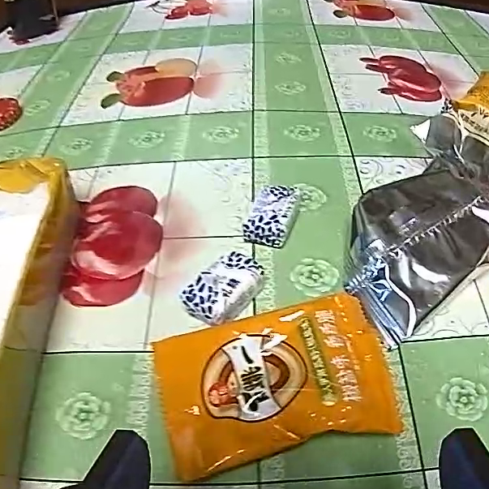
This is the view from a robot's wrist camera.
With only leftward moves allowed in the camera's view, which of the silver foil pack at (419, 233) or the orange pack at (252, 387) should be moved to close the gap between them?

The silver foil pack

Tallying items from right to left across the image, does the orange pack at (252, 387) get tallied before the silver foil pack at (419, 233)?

No

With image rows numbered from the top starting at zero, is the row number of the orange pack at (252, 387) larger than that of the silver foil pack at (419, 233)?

Yes

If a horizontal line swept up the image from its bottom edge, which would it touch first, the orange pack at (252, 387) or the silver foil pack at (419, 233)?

The orange pack

